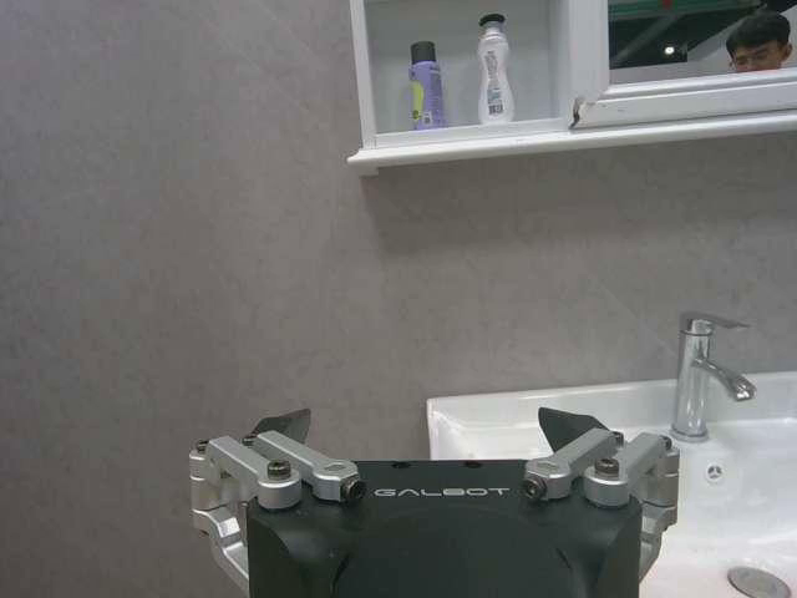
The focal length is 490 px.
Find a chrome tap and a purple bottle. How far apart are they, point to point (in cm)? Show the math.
Chrome tap: pixel (695, 366), depth ≈ 69.9 cm
Purple bottle: pixel (425, 71), depth ≈ 66.1 cm
Gap across the image ≈ 56.4 cm
Depth gap = 69.9 - 66.1 = 3.8 cm
Total distance = √(gap across the image² + depth gap²) = √(56.4² + 3.8²) = 56.5 cm
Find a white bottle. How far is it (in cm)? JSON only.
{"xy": [496, 100], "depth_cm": 66.1}
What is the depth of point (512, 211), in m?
0.759
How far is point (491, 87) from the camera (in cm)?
66.0
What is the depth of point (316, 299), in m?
0.793
